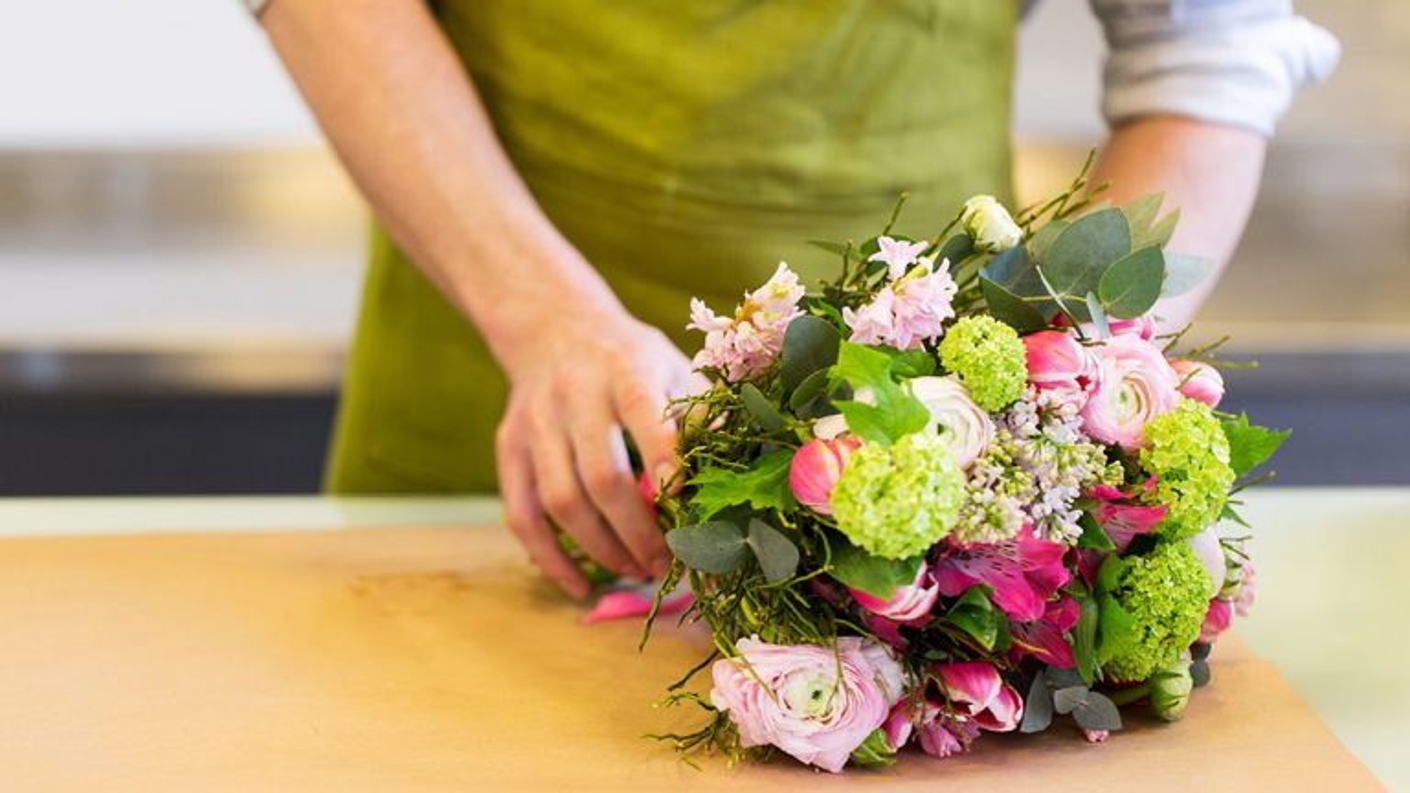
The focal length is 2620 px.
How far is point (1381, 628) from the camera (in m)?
1.329
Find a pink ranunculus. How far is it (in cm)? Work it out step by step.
Pixel: (805, 696)
Endpoints: (711, 692), (893, 703)
Apparent size = √((893 − 711)² + (703 − 692)²) = 182 px
True size ≈ 7.6 cm
Depth = focal length × true size ÷ apparent size = 2620 × 7.6 ÷ 182 = 109.4 cm
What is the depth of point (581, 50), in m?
1.565
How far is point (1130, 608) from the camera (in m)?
1.118
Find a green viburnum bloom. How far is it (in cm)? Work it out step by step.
Pixel: (1186, 469)
Endpoints: (1185, 401), (1190, 536)
Apparent size = √((1190 − 1185)² + (536 − 401)²) = 135 px
True size ≈ 5.7 cm
Depth = focal length × true size ÷ apparent size = 2620 × 5.7 ÷ 135 = 110.6 cm
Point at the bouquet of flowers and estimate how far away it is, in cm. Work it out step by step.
Pixel: (955, 489)
Endpoints: (669, 698), (1203, 268)
Apparent size = √((1203 − 669)² + (698 − 268)²) = 686 px
True size ≈ 29.0 cm
Depth = focal length × true size ÷ apparent size = 2620 × 29.0 ÷ 686 = 110.8 cm
